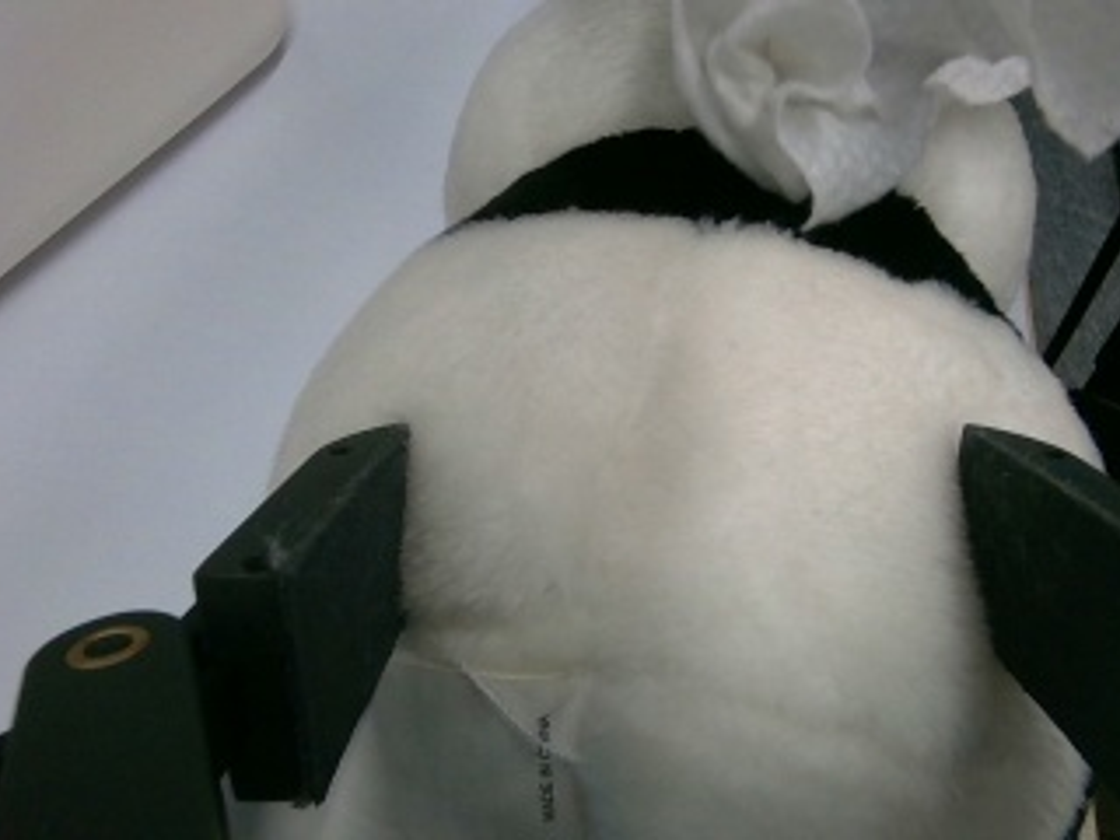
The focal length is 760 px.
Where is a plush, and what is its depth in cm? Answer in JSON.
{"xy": [694, 666], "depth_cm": 7.8}
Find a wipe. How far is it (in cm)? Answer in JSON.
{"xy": [820, 78], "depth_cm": 11.3}
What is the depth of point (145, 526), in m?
0.210
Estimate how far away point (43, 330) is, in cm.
23.8
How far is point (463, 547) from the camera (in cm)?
8.5
